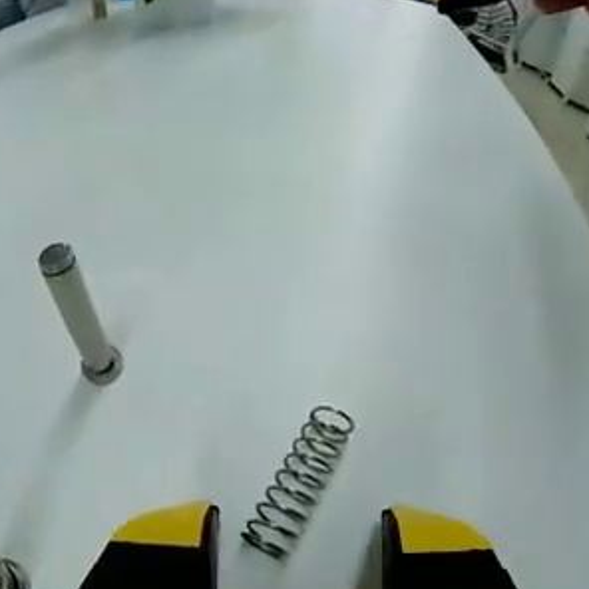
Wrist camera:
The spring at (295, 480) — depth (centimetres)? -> 13
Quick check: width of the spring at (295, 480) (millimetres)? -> 16
